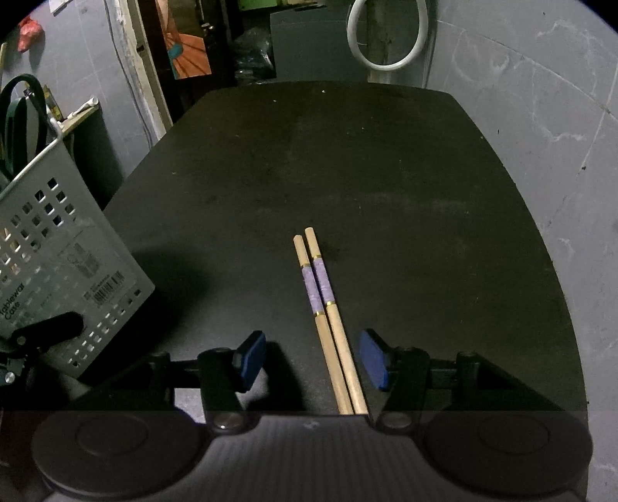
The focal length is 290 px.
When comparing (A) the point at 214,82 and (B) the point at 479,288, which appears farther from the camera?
(A) the point at 214,82

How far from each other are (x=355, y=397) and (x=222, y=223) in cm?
18.2

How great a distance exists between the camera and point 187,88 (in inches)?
55.84

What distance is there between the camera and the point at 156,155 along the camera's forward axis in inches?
13.41

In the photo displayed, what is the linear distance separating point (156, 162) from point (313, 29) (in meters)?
0.903

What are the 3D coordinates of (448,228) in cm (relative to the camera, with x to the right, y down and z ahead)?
(11.4, -3.5, 22.6)

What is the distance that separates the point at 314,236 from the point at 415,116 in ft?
0.913

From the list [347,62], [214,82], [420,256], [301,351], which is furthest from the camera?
[214,82]

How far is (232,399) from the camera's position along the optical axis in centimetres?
6.6

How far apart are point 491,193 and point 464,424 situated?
27.9 centimetres

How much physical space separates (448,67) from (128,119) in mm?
999

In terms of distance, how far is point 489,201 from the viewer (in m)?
0.244

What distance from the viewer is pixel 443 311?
0.597 ft

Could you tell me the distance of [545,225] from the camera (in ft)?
0.692

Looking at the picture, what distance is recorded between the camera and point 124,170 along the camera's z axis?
0.945 metres

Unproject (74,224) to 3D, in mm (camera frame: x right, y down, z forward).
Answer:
(-136, -25, 119)

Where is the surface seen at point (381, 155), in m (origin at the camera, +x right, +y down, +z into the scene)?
(0.073, -0.125, 0.293)

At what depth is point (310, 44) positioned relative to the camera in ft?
2.786

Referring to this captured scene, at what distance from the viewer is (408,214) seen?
0.237 m

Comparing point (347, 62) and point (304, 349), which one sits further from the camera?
point (347, 62)

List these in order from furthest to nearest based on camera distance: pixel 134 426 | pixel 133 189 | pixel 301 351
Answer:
pixel 133 189 > pixel 301 351 > pixel 134 426

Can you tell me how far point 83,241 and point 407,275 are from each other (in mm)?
217

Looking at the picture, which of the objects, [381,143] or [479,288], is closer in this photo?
[479,288]
